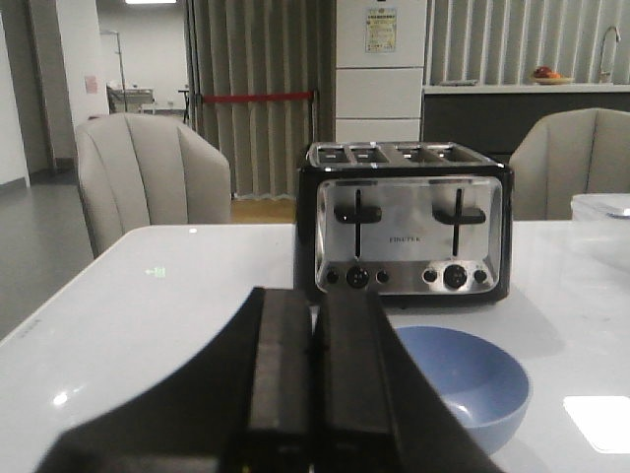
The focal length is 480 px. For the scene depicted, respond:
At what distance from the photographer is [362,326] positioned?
0.098m

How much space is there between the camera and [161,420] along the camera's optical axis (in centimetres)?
6.7

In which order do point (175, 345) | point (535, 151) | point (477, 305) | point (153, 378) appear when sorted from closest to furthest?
point (153, 378) → point (175, 345) → point (477, 305) → point (535, 151)

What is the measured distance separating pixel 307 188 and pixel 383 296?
0.510 feet

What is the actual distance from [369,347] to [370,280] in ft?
1.586

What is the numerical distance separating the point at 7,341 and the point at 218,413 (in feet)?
1.861

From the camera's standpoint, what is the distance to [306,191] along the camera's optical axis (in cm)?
55.0

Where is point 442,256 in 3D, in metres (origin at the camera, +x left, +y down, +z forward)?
(-0.148, 0.049, 0.566)

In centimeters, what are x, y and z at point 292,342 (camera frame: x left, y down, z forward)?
(0.4, 2.5, 9.3)

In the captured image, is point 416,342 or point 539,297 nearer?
point 416,342

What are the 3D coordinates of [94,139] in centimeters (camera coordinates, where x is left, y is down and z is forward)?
(62.9, -21.4, 138.4)

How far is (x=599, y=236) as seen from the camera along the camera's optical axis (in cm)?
73.2

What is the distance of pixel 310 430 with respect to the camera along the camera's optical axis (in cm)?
7.3

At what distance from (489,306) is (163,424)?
584mm

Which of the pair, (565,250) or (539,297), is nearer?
(539,297)

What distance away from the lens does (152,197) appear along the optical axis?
1.571 m

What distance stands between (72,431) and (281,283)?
608 mm

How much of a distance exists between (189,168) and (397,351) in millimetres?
1593

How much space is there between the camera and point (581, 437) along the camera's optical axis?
0.380 m

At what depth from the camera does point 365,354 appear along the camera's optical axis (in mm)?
88

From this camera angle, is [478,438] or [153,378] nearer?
[478,438]

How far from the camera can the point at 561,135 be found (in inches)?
64.37

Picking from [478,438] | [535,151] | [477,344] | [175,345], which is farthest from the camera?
[535,151]
